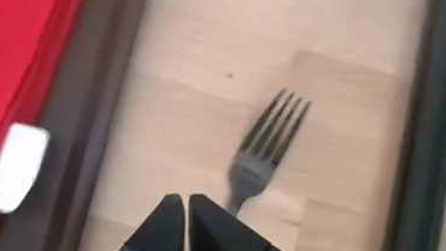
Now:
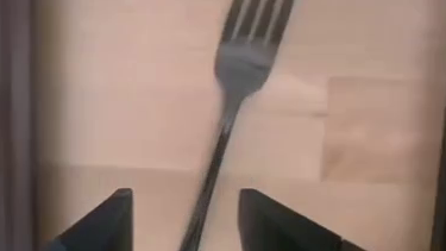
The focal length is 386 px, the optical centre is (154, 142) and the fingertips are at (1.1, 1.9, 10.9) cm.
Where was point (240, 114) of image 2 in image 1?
[242, 209]
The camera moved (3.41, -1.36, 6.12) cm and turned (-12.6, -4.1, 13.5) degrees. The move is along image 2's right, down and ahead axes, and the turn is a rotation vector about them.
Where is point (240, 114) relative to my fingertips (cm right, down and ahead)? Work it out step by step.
In image 1: (242, 209)
Lens distortion: small
With the camera's turn undone = (242, 209) rotated by (12.6, 4.1, -13.5) degrees = (274, 99)
Shift in x = 274 - 240 = 34 px
Pixels from centre = 274 - 154 = 120 px
Depth = (focal length * move right - pixels from centre * move ahead) / shift = (386 * 3.41 - 120 * 6.12) / 34 = (1316.26 - 734.4) / 34 = 581.86 / 34 = 17.1 cm
Right of the camera = (x - centre x) * depth / focal length = (240 - 154) * 17.1 / 386 = 3.8 cm
Down from the camera = (y - centre y) * depth / focal length = (114 - 142) * 17.1 / 386 = -1.2 cm
From the fingertips = (right, down, depth) - fingertips = (3.8, -1.2, 17.1) - (1.1, 1.9, 10.9) = (2.7, -3.1, 6.2) cm
Between the fingers? no
